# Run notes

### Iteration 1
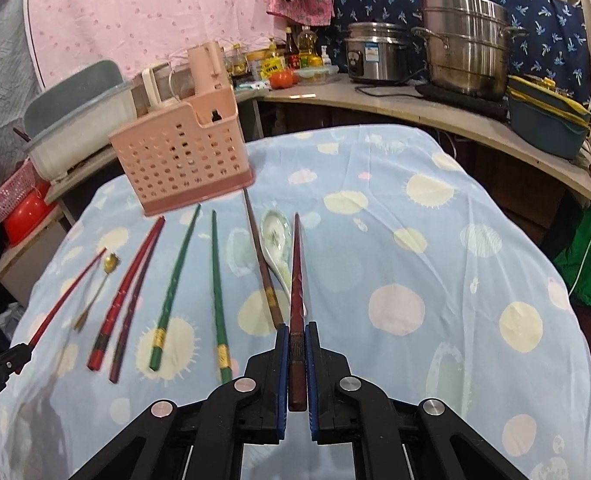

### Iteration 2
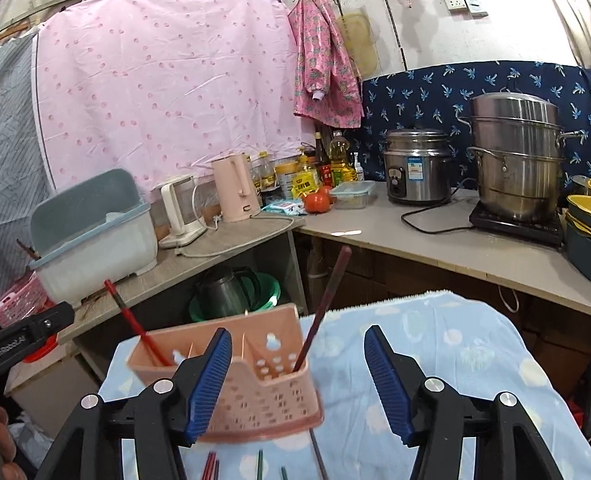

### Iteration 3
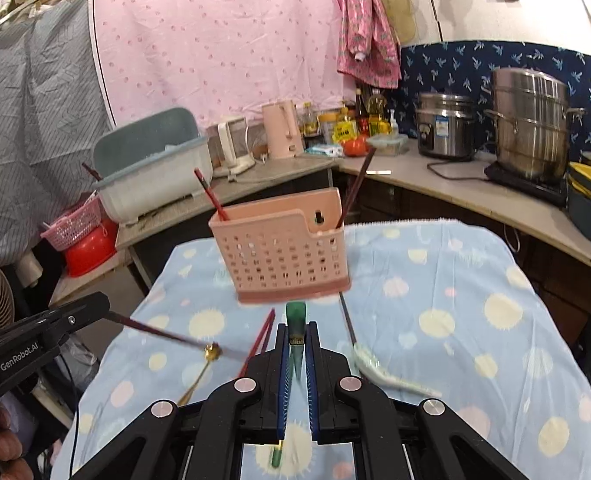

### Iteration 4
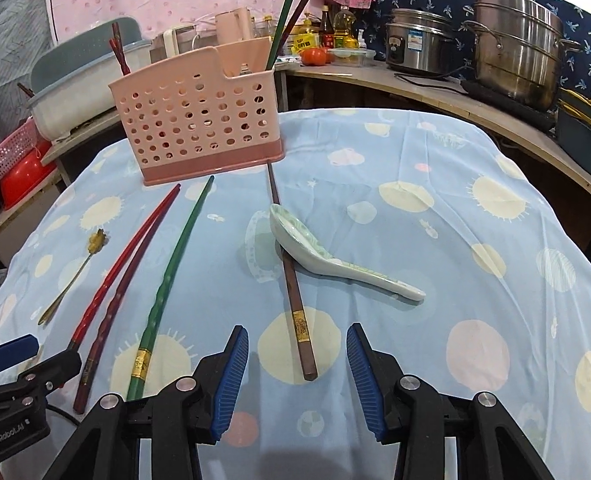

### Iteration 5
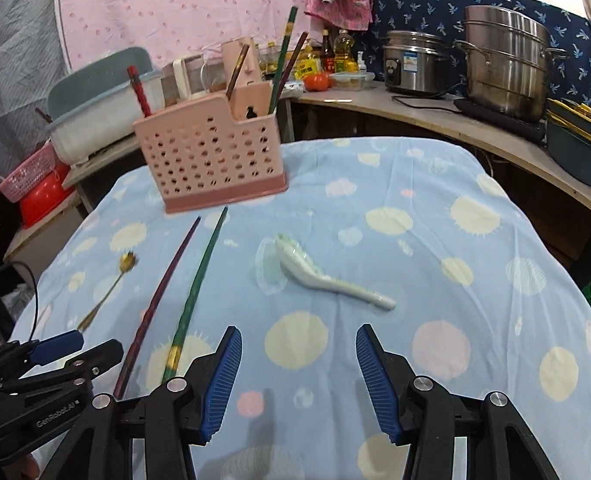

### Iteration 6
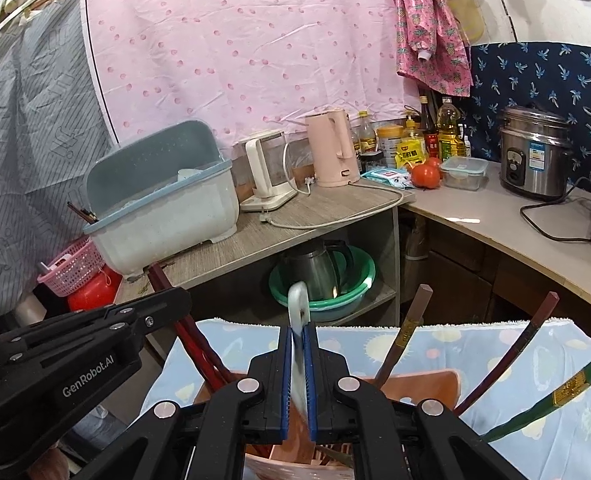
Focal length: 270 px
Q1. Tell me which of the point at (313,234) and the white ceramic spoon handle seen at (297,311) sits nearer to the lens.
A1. the white ceramic spoon handle seen at (297,311)

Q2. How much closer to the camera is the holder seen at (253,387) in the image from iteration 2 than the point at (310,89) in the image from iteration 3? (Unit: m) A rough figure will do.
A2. 0.97 m

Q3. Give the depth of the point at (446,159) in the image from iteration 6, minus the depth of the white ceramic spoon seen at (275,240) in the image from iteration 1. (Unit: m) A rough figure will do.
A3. 0.58 m

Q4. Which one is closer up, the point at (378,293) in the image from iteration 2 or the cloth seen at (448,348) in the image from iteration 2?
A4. the cloth seen at (448,348) in the image from iteration 2

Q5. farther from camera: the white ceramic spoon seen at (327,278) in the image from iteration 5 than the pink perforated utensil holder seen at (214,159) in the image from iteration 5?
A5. no

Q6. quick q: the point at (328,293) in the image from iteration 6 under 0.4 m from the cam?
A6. no

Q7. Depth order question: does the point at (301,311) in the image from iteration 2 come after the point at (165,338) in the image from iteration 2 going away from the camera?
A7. yes

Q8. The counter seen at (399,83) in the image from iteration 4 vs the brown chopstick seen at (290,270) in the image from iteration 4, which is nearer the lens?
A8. the brown chopstick

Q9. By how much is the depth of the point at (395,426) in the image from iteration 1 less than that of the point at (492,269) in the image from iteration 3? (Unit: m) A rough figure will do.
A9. 0.30 m

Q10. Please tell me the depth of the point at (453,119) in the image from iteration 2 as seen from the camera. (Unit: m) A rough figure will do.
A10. 0.84 m

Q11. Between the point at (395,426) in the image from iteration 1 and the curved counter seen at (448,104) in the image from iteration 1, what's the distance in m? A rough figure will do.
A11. 0.82 m

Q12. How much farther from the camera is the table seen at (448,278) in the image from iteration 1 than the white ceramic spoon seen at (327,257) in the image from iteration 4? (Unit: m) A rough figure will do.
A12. 0.03 m

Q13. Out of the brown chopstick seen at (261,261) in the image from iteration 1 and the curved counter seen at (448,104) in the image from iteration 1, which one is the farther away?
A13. the curved counter

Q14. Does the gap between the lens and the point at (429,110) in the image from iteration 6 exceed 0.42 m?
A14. yes

